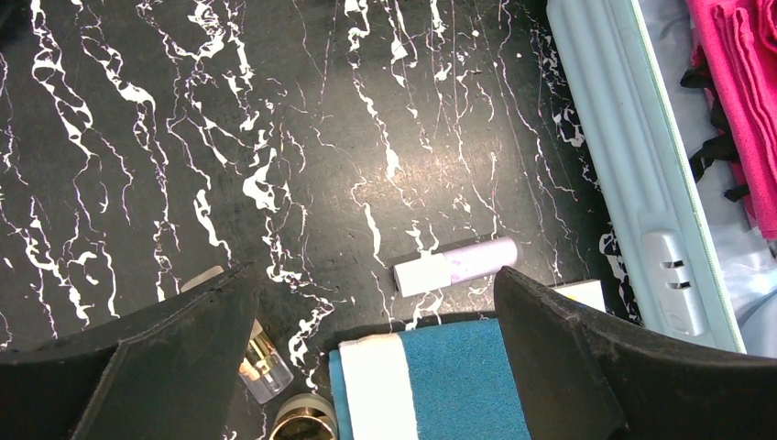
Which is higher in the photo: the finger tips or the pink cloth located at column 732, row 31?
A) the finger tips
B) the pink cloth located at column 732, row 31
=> B)
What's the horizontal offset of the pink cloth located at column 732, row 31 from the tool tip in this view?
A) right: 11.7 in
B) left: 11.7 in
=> A)
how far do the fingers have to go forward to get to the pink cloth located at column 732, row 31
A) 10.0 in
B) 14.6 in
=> A)
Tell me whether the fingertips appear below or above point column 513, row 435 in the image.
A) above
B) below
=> A)
